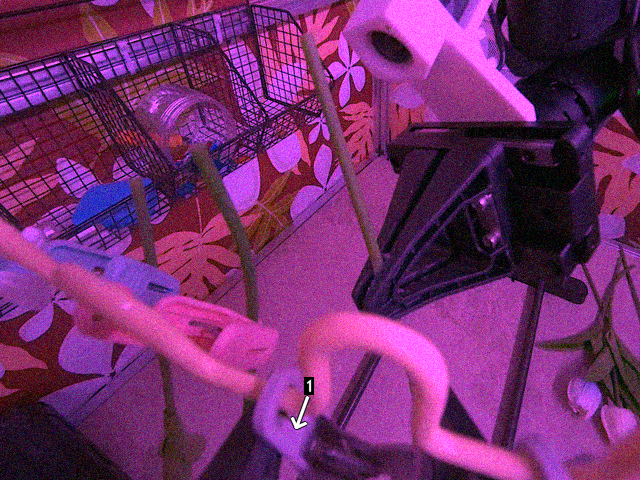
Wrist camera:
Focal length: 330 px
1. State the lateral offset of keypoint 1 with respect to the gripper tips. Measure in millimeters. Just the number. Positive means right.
-14
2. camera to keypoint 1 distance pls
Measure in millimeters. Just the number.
75
